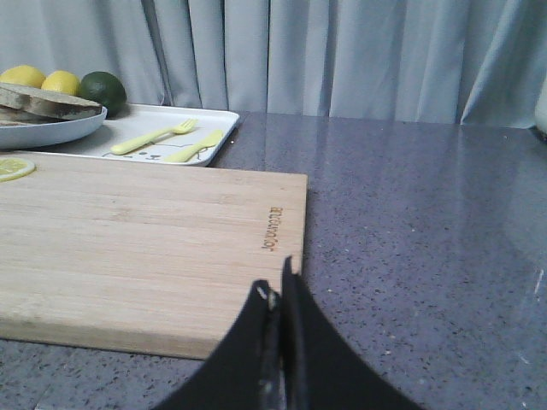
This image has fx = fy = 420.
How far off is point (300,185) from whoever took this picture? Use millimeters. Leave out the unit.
397

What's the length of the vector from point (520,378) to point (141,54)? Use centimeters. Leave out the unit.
71.0

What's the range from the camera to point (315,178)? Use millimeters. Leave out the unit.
466

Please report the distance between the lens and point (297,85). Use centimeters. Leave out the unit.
74.7

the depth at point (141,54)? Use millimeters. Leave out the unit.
732

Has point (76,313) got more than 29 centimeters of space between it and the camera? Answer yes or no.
no

